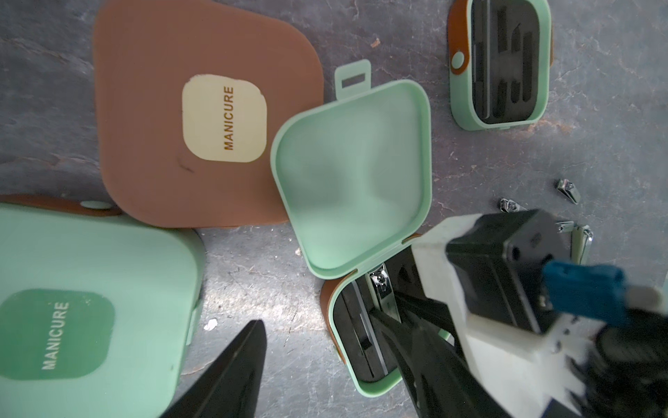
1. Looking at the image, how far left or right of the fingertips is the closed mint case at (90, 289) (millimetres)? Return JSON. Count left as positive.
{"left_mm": 115}
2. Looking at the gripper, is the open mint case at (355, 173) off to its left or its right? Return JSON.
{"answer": "right"}
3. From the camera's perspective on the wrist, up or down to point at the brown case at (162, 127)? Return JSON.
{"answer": "up"}
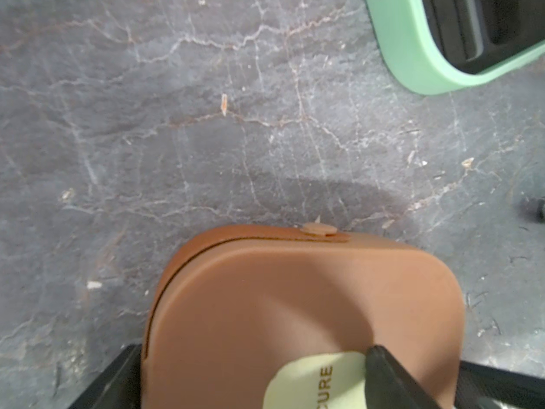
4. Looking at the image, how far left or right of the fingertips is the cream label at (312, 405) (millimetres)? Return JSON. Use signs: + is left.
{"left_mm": -18}
